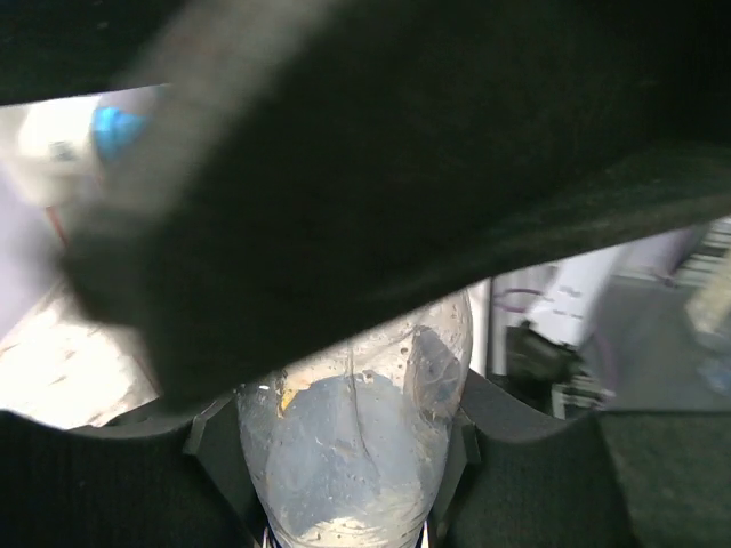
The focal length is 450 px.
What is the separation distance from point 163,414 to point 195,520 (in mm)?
19

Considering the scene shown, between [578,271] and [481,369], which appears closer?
[578,271]

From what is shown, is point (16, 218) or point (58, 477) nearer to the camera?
point (58, 477)

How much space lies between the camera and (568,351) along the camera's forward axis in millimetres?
512

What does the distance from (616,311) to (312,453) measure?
0.780 meters

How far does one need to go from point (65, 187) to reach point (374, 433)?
0.244m

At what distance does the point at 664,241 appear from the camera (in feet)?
2.463

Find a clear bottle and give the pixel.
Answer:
(354, 456)

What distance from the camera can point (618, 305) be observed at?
747mm

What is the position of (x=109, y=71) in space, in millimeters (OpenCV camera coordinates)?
(-61, -48, 103)

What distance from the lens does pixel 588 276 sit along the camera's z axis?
466mm

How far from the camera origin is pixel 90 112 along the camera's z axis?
22.3cm

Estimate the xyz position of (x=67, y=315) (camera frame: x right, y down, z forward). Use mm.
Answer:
(-487, 58, 716)

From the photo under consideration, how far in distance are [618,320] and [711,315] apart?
0.409 feet

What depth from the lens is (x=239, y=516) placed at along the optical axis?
8.6 cm

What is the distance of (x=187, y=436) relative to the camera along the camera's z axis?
0.224ft

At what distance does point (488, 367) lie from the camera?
668mm

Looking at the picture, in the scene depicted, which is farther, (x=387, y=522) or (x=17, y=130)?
(x=17, y=130)
